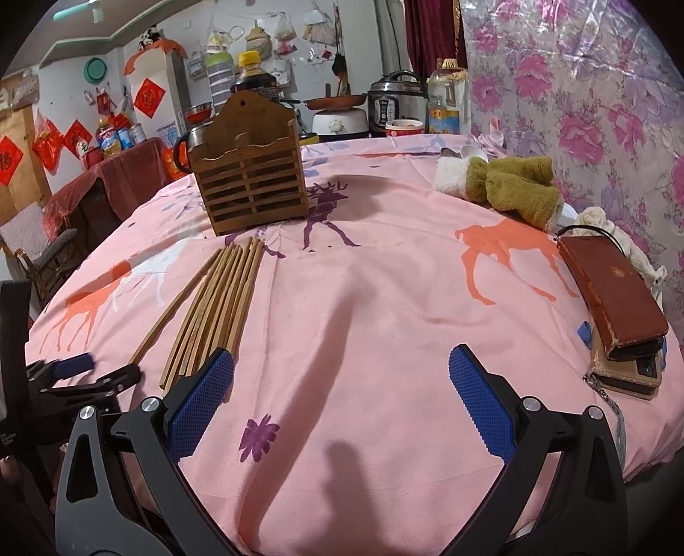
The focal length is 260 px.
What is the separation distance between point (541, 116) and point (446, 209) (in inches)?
14.01

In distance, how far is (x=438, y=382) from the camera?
5.92 inches

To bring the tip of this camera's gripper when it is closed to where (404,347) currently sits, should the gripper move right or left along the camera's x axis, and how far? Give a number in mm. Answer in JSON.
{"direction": "right", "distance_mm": 43}

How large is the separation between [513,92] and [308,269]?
0.608 m

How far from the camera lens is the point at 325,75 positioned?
6.317ft

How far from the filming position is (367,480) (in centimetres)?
10.7

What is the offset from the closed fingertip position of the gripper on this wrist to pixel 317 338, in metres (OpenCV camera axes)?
(-0.019, 0.011, 0.058)

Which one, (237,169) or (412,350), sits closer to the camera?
(412,350)

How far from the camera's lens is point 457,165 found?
0.325 m

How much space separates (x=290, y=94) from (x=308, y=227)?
2.393 m

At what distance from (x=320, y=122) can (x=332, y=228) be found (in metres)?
0.753

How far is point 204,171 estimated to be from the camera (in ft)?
0.970

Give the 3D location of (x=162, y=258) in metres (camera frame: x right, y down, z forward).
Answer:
(-0.269, -0.023, 0.326)

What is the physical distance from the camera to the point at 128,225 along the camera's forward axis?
49.6cm

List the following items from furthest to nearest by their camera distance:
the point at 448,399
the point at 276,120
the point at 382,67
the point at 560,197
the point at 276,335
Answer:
1. the point at 382,67
2. the point at 276,120
3. the point at 560,197
4. the point at 276,335
5. the point at 448,399

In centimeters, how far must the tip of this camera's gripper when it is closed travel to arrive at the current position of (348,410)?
4.9

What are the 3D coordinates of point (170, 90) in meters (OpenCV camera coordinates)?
(-1.584, -1.690, 1.585)

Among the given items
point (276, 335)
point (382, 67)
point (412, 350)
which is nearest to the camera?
point (412, 350)

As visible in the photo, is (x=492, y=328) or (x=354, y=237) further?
(x=354, y=237)

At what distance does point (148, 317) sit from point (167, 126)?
8.459 feet

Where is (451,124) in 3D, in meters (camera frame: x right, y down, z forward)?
(0.335, -0.458, 0.665)

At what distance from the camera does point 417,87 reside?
2.602 feet

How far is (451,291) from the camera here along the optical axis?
0.694ft

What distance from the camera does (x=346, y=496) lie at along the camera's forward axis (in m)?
0.101

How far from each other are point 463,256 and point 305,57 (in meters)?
2.558

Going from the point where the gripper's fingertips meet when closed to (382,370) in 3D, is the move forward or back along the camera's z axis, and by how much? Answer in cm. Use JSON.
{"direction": "forward", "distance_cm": 3.6}
